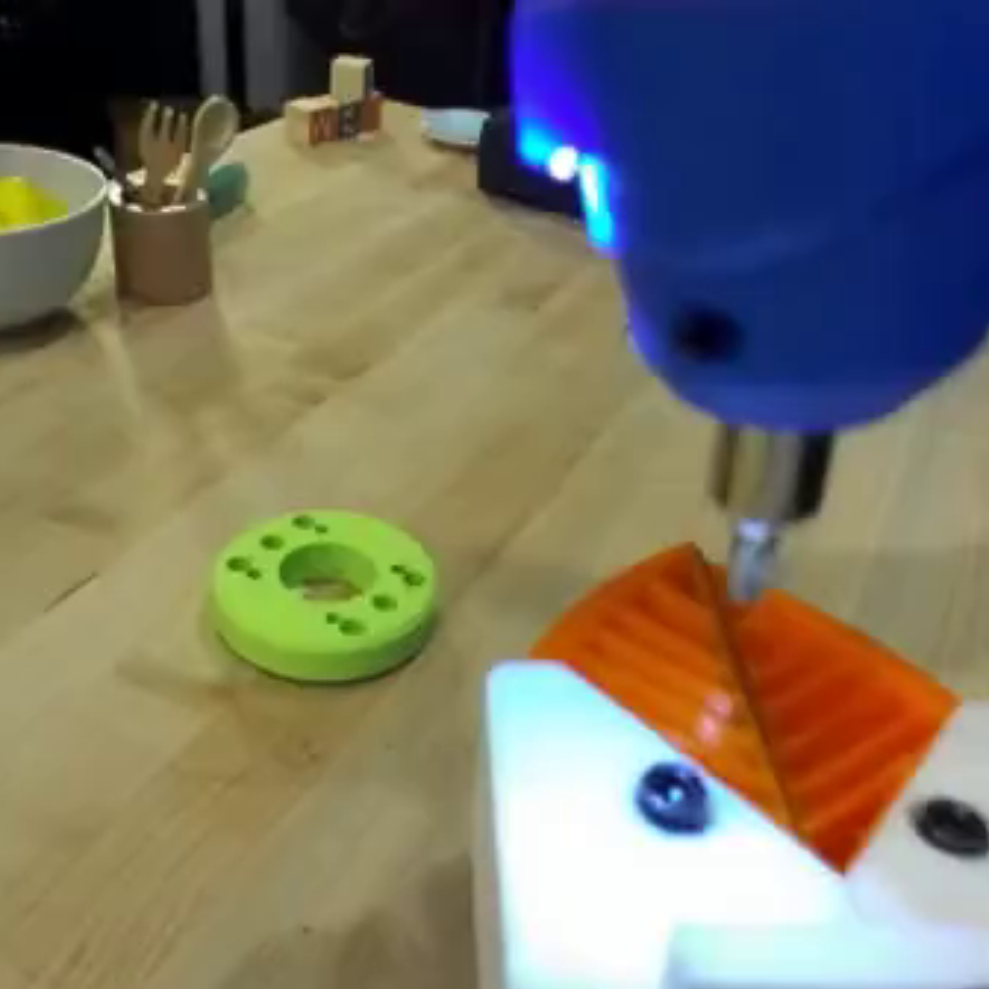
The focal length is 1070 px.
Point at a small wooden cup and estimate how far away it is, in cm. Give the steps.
Location: (160, 236)
Edges: (113, 244), (210, 244)
Size in pixels = 210 - 113 = 97 px
True size ≈ 5.6 cm
Distance from the camera = focal length · true size / size in pixels = 1070 · 5.6 / 97 = 61.8 cm
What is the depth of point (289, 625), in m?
0.396
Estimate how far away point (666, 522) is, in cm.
50.3
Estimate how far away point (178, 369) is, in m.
0.588
